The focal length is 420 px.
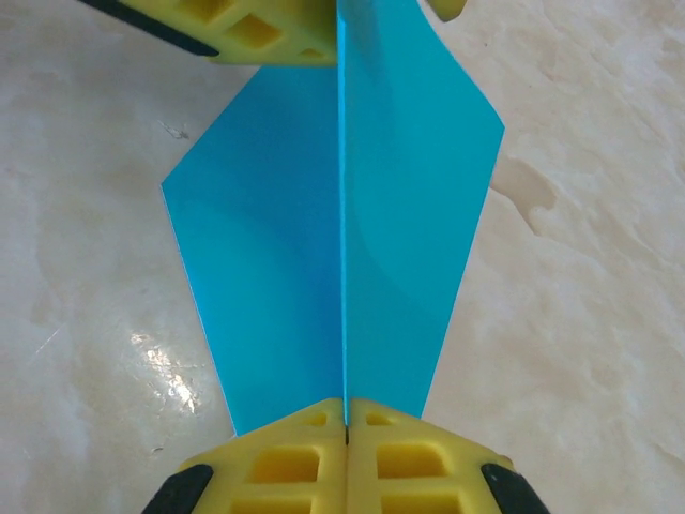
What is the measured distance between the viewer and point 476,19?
0.210 m

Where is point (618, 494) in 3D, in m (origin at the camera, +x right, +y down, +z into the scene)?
(0.084, 0.071, 0.127)

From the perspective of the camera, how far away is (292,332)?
0.393 ft

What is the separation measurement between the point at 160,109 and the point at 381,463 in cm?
12.7

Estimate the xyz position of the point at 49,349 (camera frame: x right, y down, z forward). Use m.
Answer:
(-0.072, 0.022, 0.102)

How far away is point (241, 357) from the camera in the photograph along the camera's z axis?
0.372 ft

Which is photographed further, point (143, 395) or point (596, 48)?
point (596, 48)

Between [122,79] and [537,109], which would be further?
[537,109]

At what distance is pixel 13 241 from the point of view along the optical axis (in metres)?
0.109

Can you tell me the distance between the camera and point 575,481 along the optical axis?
125mm

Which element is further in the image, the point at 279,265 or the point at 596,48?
the point at 596,48

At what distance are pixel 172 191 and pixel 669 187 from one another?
21.9 centimetres

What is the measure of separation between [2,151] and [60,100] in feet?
0.078

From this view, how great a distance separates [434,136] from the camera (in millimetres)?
165

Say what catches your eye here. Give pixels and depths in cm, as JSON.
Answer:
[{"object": "bench", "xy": [578, 321], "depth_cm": 15.0}]

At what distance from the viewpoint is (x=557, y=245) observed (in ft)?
0.532

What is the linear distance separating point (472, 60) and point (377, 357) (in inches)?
5.91

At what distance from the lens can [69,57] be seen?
0.449 feet
